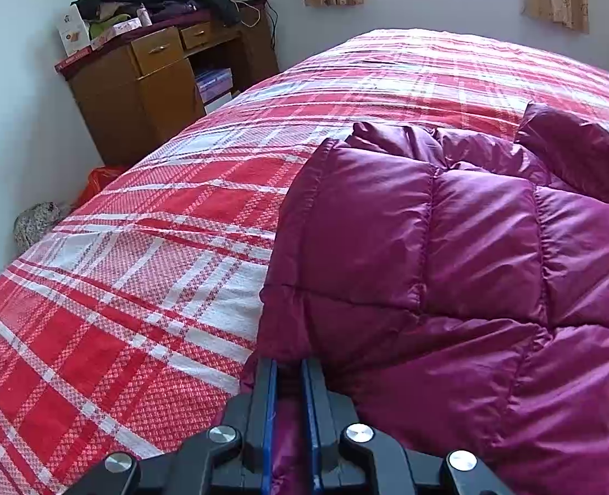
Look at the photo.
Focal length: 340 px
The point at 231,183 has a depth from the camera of 25 cm.
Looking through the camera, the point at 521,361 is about 8 cm away.
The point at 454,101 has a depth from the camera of 31 cm.
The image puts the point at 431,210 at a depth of 12 cm.
